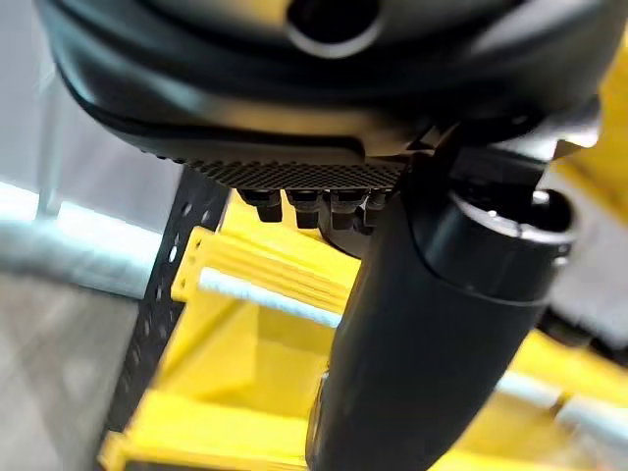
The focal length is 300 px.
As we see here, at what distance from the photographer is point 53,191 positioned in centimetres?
97.4

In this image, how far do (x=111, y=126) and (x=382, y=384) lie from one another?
3.35 inches

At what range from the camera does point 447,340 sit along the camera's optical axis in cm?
6.7

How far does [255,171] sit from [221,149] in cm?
2.0

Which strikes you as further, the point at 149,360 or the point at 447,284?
the point at 149,360

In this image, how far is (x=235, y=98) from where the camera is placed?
5.3 cm

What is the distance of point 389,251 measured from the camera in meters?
0.072

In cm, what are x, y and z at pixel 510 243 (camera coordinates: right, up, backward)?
(3.5, 0.1, -5.6)

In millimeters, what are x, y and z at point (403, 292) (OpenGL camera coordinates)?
(19, -10, -71)

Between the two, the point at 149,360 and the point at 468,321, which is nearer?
the point at 468,321

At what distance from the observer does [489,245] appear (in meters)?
0.057

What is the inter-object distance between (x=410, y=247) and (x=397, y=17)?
42 mm

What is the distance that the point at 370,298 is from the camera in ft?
0.265

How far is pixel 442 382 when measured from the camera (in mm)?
70

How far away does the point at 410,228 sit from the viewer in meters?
0.067

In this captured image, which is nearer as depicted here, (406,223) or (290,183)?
(406,223)
